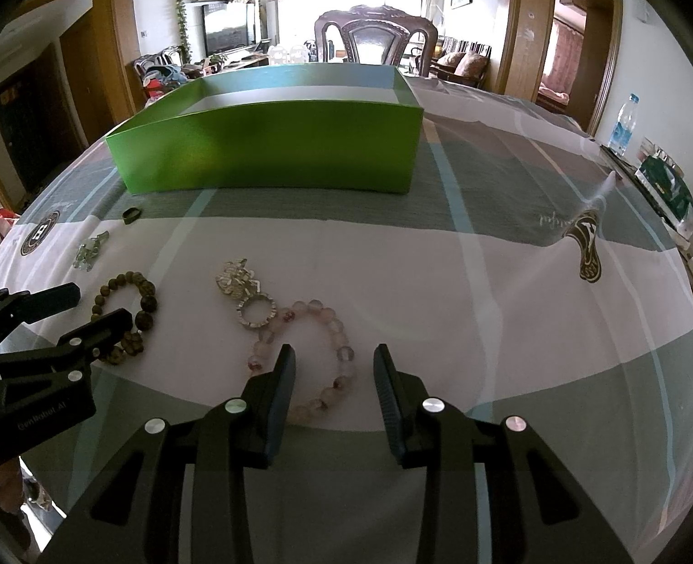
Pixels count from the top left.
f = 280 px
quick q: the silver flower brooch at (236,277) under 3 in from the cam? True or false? False.
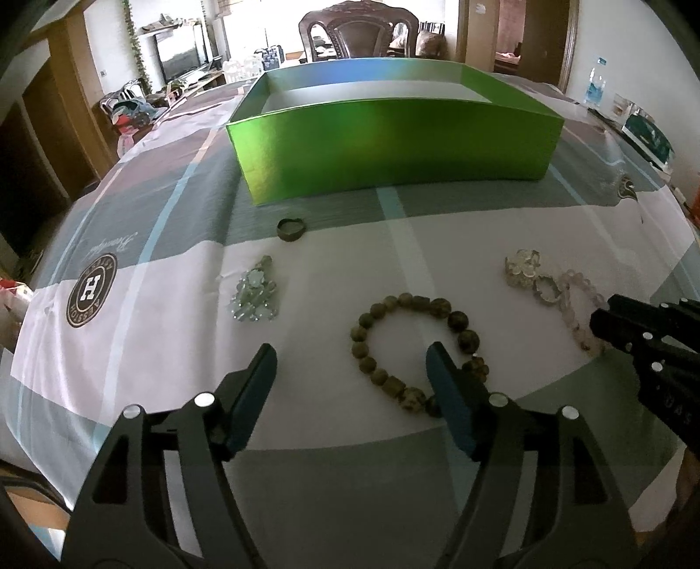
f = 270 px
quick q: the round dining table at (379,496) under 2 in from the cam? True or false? False.
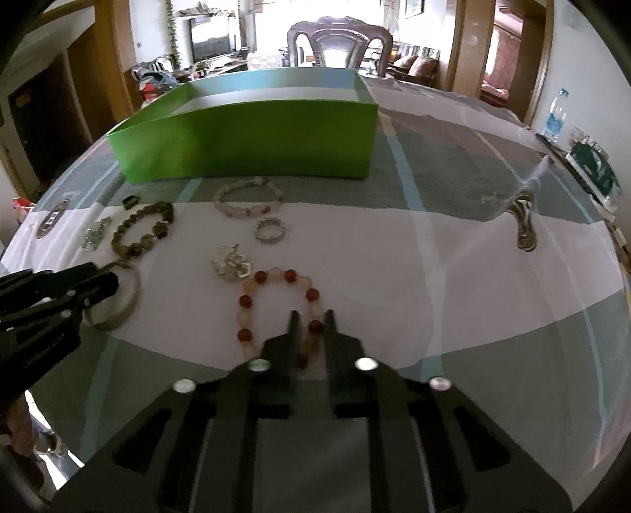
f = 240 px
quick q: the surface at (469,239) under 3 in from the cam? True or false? False.
